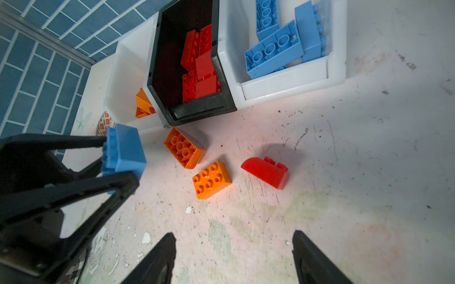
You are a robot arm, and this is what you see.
- gripper to the red brick near (266, 171): go left or go right?
a. left
b. right
- b
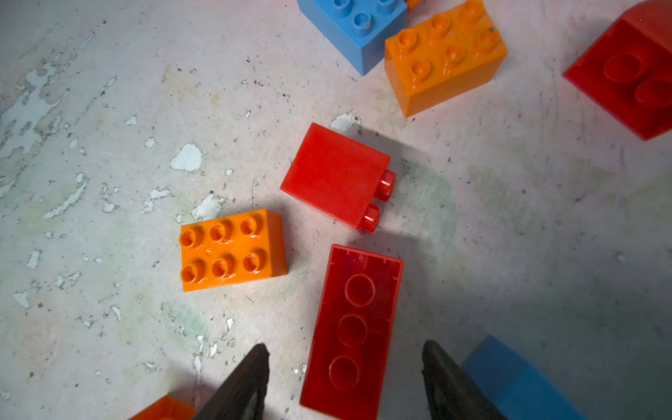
- gripper to the orange six-stud brick near (232, 248): go left or go right?
a. left
b. right
- a
